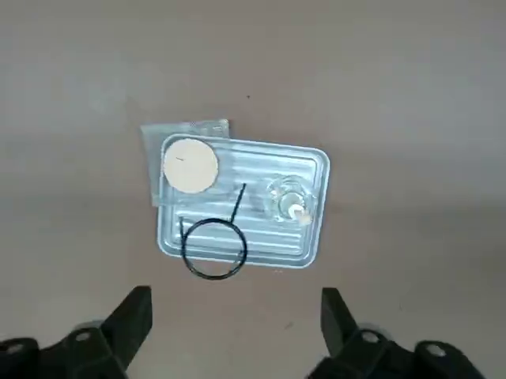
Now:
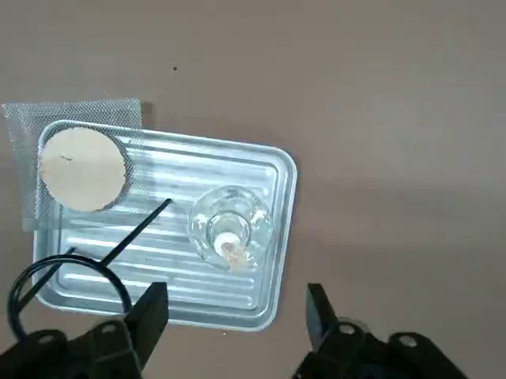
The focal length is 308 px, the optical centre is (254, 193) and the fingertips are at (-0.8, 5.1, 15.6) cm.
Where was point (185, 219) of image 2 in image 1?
[255, 196]
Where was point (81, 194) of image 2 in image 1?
[190, 182]
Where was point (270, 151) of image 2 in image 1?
[311, 150]
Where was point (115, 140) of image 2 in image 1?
[210, 146]
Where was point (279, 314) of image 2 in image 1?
[317, 257]
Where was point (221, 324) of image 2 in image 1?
[279, 264]
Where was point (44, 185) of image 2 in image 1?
[165, 177]
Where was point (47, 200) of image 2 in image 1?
[165, 186]
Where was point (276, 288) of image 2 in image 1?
[315, 240]
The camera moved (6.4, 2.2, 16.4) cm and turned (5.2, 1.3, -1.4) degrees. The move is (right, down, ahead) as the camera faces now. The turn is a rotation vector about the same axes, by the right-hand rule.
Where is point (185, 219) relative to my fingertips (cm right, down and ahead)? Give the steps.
Match in image 1: (255, 196)
Lens distortion: small
Without the rotation = (255, 196) rotated by (-5.2, -1.3, 1.4) degrees = (248, 224)
Shift in x = 248 - 185 = 63 px
Pixels from centre = 248 - 254 = -6 px
Depth = (focal length * move right - pixels from centre * move ahead) / shift = (308 * 6.4 - (-6) * 16.4) / 63 = (1971.2 - (-98.4)) / 63 = 2069.6 / 63 = 32.9 cm
Right of the camera = (x - centre x) * depth / focal length = (185 - 254) * 32.9 / 308 = -7.4 cm
Down from the camera = (y - centre y) * depth / focal length = (219 - 193) * 32.9 / 308 = 2.8 cm
From the fingertips = (right, down, depth) - fingertips = (-7.4, 2.8, 32.9) - (-0.8, 5.1, 15.6) = (-6.6, -2.3, 17.3) cm
Is that point where the fingertips would close? no
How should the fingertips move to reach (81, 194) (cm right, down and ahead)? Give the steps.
Match in image 1: (190, 182)
Lens distortion: small
Without the rotation = (190, 182) rotated by (-5.2, -1.3, 1.4) degrees = (183, 208)
Shift in x = 183 - 81 = 102 px
Pixels from centre = 183 - 254 = -71 px
Depth = (focal length * move right - pixels from centre * move ahead) / shift = (308 * 6.4 - (-71) * 16.4) / 102 = (1971.2 - (-1164.4)) / 102 = 3135.6 / 102 = 30.7 cm
Right of the camera: about -17.4 cm
Down from the camera: about 0.1 cm
From the fingertips = (right, down, depth) - fingertips = (-17.4, 0.1, 30.7) - (-0.8, 5.1, 15.6) = (-16.6, -5.0, 15.1) cm
Is that point where the fingertips would close? no
